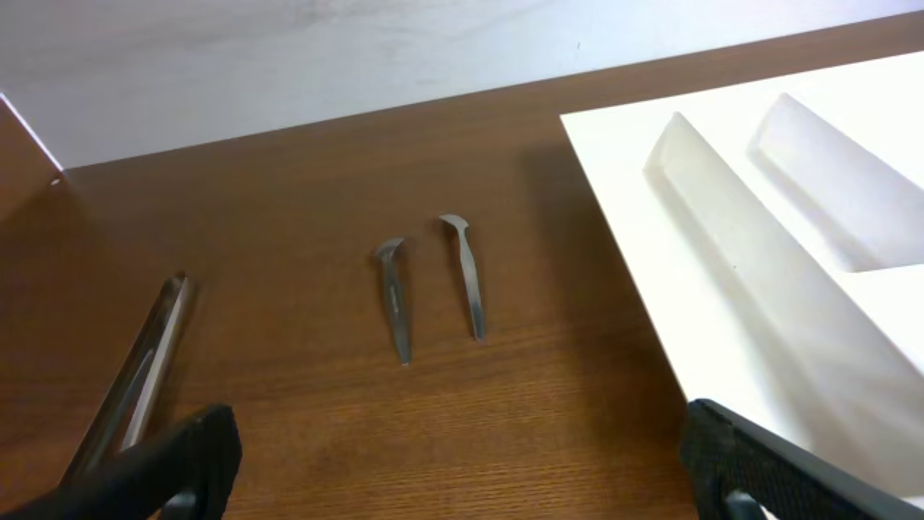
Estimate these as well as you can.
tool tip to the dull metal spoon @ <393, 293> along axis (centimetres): 22.2
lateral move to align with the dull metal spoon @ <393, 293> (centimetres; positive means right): -5.1
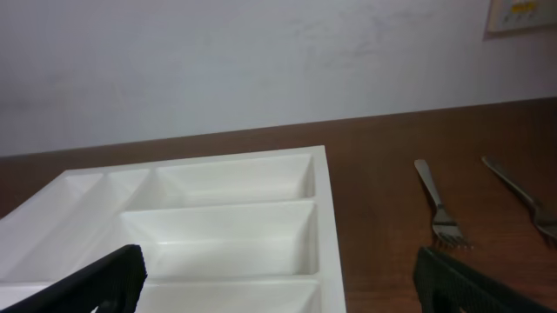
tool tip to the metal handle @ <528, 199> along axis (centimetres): 20.7
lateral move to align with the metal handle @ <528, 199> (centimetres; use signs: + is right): 29.4
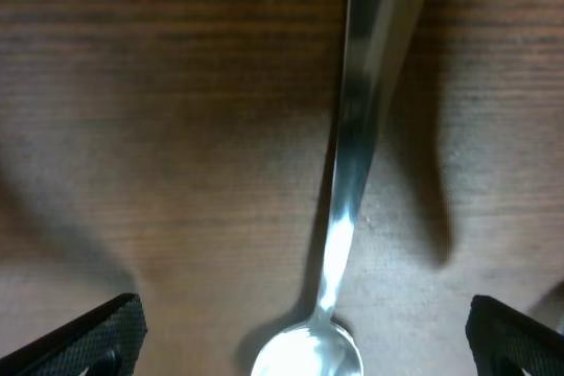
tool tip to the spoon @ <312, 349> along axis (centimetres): 0.6
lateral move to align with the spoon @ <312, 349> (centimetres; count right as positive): 0.4
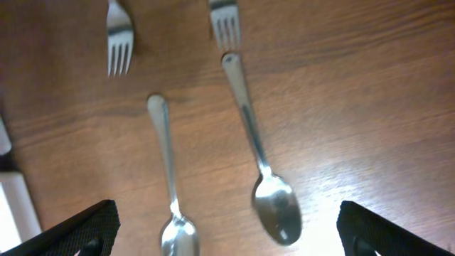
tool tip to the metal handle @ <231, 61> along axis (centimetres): 15.7
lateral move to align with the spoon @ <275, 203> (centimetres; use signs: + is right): 4.9
